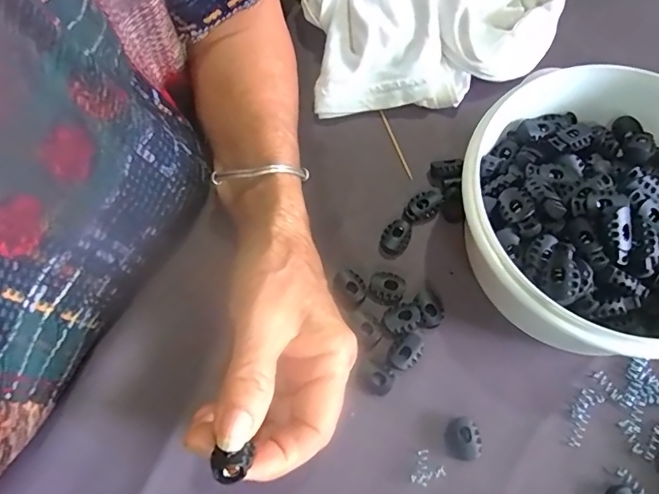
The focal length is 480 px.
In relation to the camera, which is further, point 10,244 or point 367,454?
point 367,454

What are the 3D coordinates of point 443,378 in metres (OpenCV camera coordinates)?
(0.067, 0.076, 0.272)

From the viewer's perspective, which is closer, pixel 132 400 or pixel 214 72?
pixel 132 400

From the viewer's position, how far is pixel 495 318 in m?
0.283

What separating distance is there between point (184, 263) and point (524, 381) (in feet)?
0.694

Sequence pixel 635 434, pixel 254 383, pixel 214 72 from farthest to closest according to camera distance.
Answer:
pixel 214 72
pixel 635 434
pixel 254 383

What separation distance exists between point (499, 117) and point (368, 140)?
0.346 ft

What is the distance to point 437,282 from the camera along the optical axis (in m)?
0.297

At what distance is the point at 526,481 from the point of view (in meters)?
0.249

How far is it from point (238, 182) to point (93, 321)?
0.351 feet

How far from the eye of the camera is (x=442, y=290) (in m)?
0.294

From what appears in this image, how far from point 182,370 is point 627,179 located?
0.274 metres

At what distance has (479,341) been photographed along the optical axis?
27.8cm

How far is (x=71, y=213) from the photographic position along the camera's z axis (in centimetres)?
23.9

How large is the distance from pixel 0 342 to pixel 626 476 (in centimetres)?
30.8

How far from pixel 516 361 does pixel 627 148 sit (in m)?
0.140

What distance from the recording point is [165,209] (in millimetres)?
289

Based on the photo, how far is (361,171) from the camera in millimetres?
339

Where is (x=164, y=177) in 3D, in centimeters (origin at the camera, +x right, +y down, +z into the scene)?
(-8.9, -3.9, 28.1)

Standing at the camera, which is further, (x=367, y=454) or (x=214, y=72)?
(x=214, y=72)

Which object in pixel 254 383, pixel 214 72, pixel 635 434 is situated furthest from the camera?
pixel 214 72

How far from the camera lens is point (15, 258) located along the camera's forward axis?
22.3 cm

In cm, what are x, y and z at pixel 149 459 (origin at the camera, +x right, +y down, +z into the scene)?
(-9.4, 11.5, 27.9)
